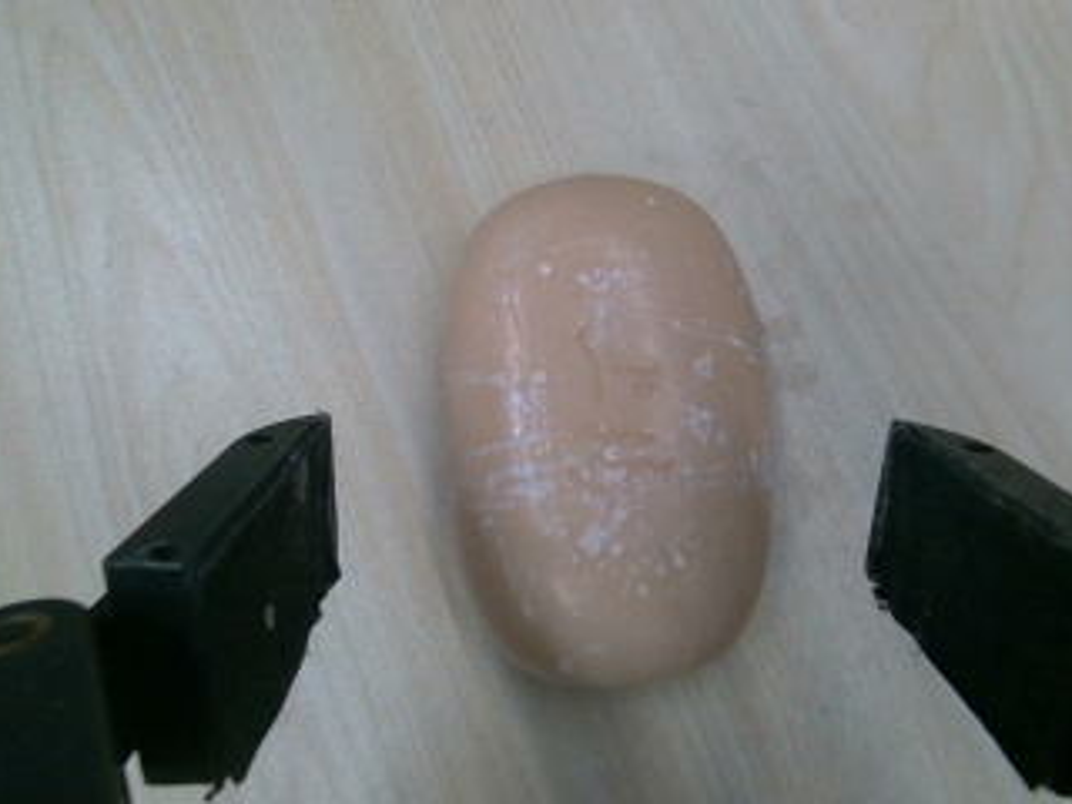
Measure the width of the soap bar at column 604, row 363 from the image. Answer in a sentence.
Side to side, the width of the soap bar at column 604, row 363 is about 56 millimetres.
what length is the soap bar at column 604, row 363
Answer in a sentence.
The actual length of the soap bar at column 604, row 363 is close to 89 millimetres.
